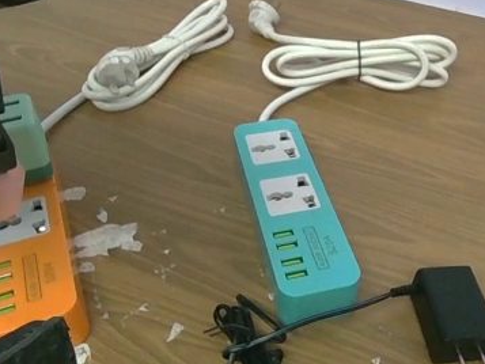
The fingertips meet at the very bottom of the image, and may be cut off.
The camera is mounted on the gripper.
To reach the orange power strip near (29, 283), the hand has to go left.
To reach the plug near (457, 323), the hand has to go right.
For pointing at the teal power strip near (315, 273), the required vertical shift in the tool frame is down.
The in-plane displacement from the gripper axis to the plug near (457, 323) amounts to 7.6 cm right and 12.9 cm down.
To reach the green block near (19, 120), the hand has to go left.
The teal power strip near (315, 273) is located 20.8 cm from the end effector's fingertips.
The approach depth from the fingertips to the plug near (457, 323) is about 14.9 cm.
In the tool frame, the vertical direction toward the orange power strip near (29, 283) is down.
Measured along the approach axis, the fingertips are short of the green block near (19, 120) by 23.0 cm.
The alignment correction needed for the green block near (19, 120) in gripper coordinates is 18.0 cm left and 4.2 cm down.
